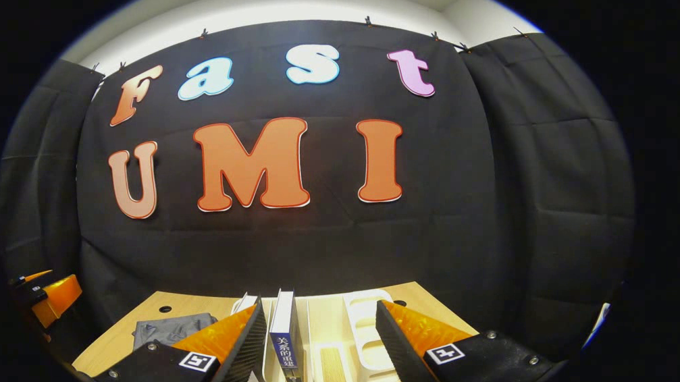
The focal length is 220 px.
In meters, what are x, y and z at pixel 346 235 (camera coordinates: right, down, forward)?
(0.024, 0.166, 0.698)

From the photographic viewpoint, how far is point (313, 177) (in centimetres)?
65.2

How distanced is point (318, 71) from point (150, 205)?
29.87 inches

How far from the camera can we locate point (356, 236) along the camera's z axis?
0.71 m

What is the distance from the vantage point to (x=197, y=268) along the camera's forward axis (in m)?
0.58

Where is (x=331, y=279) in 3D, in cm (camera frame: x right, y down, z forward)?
(-2.5, 35.4, 70.7)

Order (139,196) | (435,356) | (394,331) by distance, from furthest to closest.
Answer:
(139,196) → (394,331) → (435,356)

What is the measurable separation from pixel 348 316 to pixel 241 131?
24.73 inches

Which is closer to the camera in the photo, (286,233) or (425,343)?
(425,343)

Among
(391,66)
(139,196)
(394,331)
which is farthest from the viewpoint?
(391,66)

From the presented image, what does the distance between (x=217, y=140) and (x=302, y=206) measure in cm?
35.8

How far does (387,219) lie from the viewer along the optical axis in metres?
0.72

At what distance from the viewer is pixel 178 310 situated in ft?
1.56

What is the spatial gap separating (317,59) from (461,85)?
2.122 feet

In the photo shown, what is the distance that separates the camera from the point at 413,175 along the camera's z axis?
28.68 inches

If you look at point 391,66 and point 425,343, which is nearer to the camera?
point 425,343

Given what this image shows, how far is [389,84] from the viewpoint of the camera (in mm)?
687

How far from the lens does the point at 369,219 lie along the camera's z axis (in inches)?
27.91

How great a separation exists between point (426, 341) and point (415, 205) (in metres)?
0.70

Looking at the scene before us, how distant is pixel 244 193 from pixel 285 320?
0.45 meters

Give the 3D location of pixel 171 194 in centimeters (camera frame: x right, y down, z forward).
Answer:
(-53.6, -0.6, 54.1)

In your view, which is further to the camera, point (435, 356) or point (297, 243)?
point (297, 243)

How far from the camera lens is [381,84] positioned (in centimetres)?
68.0
